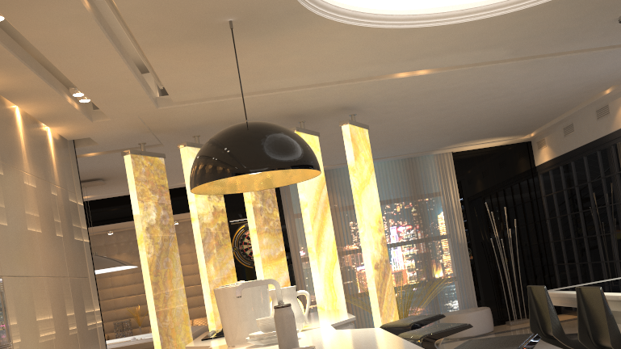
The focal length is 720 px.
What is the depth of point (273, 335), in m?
3.498
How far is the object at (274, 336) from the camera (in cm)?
351.5
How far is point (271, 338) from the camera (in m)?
3.498
